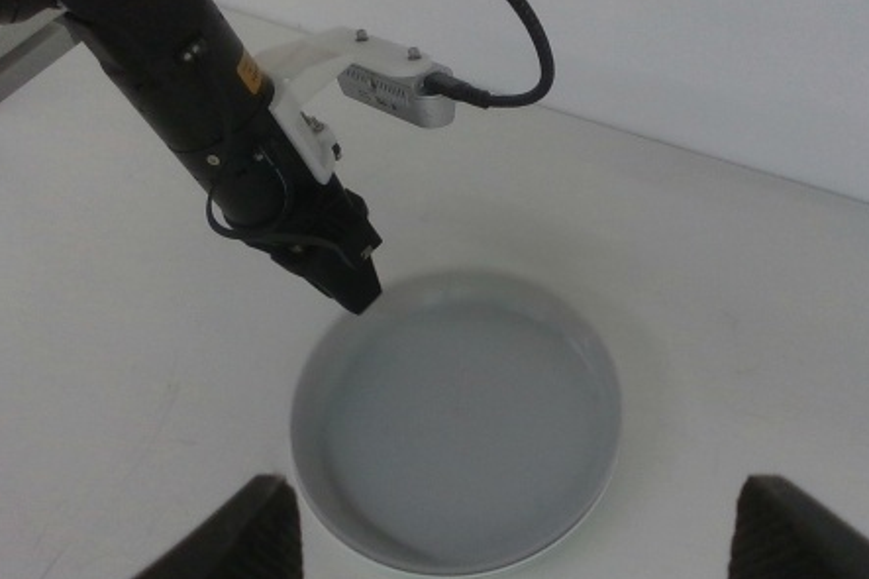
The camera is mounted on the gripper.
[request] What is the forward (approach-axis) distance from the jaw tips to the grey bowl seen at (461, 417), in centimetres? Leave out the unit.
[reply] 36.0
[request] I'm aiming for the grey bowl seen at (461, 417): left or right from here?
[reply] left
